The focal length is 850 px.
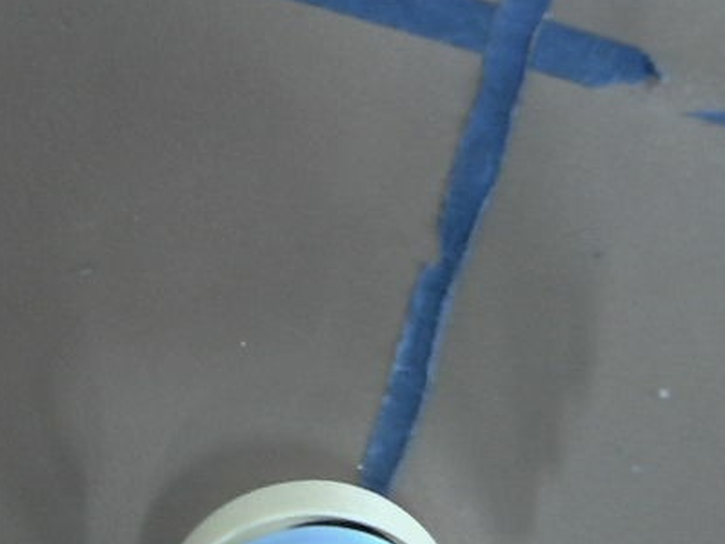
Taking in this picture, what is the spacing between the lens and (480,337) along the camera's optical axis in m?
0.17

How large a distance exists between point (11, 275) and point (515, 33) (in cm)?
10.9

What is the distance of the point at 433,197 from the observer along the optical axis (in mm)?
168

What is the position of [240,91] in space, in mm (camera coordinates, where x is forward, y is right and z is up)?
(161, -23, 35)

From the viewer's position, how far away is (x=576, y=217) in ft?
0.56

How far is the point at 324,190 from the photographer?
16.5 centimetres

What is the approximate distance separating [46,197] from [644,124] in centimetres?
11.8

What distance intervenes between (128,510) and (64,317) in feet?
0.14

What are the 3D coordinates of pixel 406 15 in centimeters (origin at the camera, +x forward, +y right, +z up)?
(16.2, 0.8, 4.9)

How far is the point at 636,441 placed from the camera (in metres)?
0.18

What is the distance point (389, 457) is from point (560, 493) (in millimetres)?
37

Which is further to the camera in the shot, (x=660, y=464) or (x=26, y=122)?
(x=660, y=464)

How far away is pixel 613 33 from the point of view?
167 millimetres

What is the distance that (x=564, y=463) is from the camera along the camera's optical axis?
18.0 cm

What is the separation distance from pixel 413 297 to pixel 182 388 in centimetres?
5.0

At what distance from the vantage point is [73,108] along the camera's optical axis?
0.516 feet

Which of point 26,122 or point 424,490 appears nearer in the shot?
point 26,122

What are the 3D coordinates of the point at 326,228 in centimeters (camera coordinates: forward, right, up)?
(16.7, -0.7, 0.9)

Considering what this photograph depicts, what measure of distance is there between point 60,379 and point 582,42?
122 millimetres

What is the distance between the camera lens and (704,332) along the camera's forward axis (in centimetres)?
17.9
